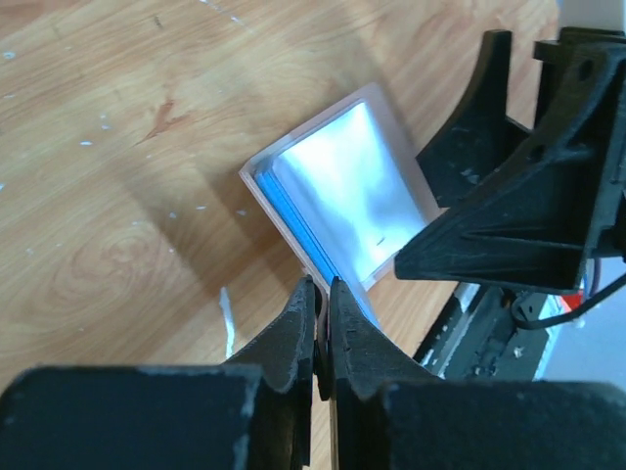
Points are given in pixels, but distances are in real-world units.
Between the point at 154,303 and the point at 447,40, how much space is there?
306 millimetres

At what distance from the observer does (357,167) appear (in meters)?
0.245

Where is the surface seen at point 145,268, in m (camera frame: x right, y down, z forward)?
(-0.073, 0.015, 0.186)

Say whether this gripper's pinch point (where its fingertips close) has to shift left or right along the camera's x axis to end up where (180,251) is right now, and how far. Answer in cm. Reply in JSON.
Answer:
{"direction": "left", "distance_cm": 6.5}

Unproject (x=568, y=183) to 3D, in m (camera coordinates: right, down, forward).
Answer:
(0.105, -0.021, 0.168)

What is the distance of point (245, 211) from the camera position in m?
0.217

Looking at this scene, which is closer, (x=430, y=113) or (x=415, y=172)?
(x=415, y=172)

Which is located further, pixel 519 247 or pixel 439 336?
pixel 439 336

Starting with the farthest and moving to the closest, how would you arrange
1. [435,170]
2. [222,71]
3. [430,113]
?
[430,113]
[435,170]
[222,71]

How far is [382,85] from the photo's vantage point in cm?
29.1

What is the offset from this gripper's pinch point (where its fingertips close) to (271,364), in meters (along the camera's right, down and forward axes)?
(-0.012, 0.005, -0.072)

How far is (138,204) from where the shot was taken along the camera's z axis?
187mm

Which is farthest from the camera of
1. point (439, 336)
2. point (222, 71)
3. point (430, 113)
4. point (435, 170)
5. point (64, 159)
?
point (430, 113)

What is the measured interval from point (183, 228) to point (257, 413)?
0.573 feet

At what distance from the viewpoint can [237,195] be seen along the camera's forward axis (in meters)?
0.216

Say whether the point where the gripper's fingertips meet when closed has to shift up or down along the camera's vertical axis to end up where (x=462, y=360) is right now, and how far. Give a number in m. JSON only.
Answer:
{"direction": "down", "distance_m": 0.074}

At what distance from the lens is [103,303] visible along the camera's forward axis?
0.573 feet

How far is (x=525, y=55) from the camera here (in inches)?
16.79

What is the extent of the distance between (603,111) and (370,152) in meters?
0.125

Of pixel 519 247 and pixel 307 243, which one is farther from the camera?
pixel 307 243

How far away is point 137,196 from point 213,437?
0.571ft

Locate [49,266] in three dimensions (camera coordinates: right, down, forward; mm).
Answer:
(-101, 12, 165)

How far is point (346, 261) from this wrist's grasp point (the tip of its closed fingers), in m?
0.091

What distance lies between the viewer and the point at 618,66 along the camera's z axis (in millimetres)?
139

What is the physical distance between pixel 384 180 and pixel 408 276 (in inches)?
3.07

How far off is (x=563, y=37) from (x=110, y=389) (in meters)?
0.225

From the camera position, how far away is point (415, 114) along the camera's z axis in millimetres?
308
